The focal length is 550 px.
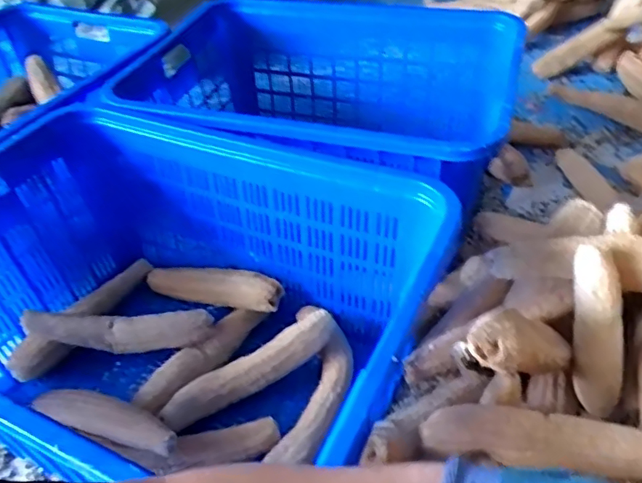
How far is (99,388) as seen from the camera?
1.085 meters

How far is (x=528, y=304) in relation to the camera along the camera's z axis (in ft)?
3.136

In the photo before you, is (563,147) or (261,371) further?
(563,147)

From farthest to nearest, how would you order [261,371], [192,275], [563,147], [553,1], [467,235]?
[553,1] → [563,147] → [467,235] → [192,275] → [261,371]

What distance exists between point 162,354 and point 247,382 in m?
0.195

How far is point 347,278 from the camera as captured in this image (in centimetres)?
106.9

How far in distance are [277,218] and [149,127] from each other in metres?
0.315

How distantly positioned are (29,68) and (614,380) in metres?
1.565

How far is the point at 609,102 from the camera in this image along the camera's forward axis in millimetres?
1679

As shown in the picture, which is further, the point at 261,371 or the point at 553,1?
the point at 553,1

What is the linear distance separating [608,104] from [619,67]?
271mm

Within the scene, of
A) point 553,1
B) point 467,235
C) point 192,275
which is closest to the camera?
point 192,275

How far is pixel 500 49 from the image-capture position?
1.329 meters

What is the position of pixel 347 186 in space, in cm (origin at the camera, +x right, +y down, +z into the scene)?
(4.5, -9.3, 94.1)

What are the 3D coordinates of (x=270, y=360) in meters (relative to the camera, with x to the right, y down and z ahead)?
(-0.091, 0.214, 1.000)

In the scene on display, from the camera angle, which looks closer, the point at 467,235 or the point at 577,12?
the point at 467,235

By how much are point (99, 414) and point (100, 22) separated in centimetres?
110.4

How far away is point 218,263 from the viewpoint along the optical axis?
49.23 inches

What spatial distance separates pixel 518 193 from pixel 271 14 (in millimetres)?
795

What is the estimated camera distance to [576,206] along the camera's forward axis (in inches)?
38.02

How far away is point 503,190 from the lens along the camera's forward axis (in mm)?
1460

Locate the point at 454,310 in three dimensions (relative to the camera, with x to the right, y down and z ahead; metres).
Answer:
(0.245, 0.126, 1.016)

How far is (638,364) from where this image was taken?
0.872 metres
